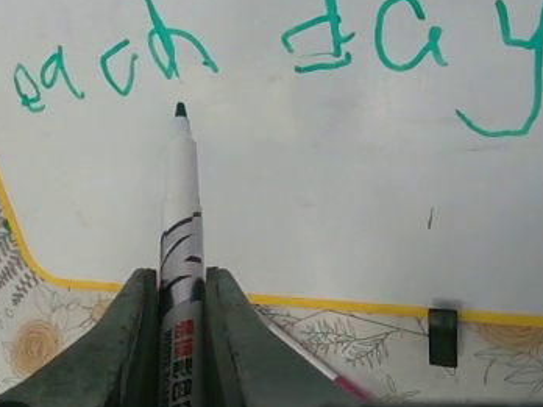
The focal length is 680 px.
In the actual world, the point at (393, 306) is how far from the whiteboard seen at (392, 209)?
5.6cm.
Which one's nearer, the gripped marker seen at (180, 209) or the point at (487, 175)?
The gripped marker seen at (180, 209).
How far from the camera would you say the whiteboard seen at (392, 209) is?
32.0cm.
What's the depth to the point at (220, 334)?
10.5cm.
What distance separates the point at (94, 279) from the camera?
40.3cm.
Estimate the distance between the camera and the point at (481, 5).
26.3cm.
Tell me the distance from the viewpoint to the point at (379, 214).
32.3cm.
